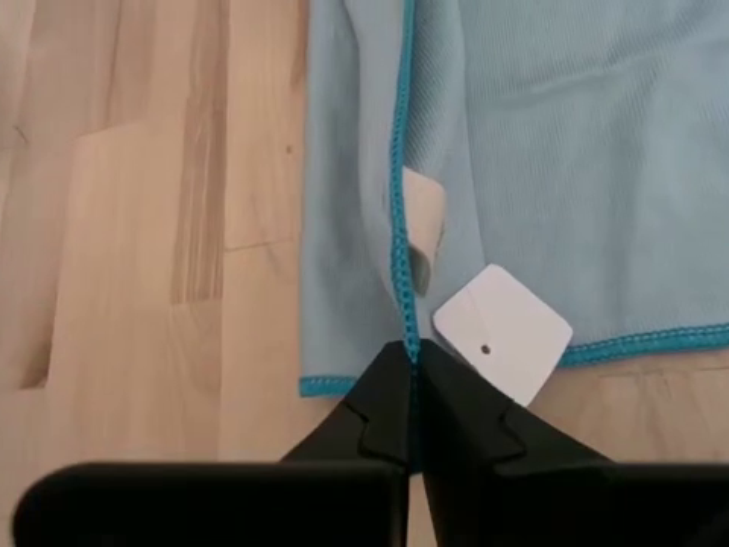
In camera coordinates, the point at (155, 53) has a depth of 26.2 cm.
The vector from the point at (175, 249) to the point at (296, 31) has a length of 12.0 cm.
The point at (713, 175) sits 16.6 cm from the camera.
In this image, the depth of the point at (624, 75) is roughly 18.3 cm.
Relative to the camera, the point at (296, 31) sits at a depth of 23.6 cm.
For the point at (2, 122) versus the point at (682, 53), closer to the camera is the point at (682, 53).
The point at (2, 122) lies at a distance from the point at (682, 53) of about 34.9 cm.
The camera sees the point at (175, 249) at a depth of 22.4 cm.
